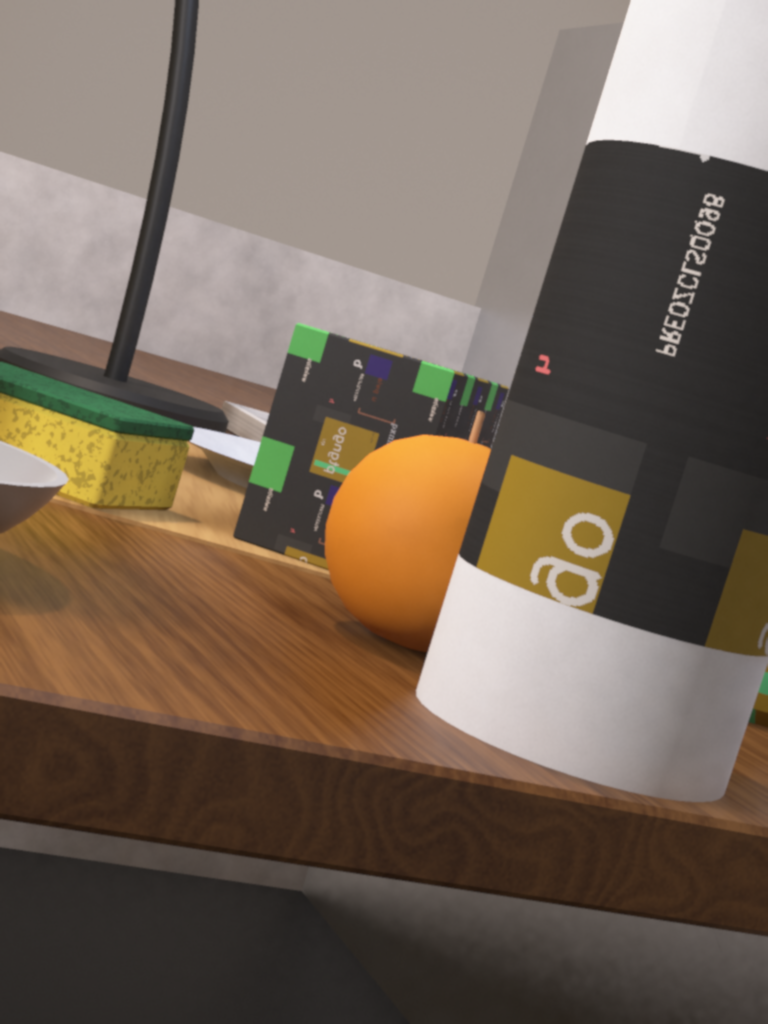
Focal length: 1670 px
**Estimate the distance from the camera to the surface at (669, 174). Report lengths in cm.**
40.9 cm or so.

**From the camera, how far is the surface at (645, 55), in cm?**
42.0 cm from the camera.

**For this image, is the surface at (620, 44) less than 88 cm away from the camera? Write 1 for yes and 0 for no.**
1

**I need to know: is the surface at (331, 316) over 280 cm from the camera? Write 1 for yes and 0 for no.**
0

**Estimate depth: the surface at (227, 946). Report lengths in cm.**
I'd estimate 193.0 cm.

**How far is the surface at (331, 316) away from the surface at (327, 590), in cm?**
Roughly 147.9 cm.

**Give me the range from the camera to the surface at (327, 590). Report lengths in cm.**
It's roughly 59.1 cm from the lens.

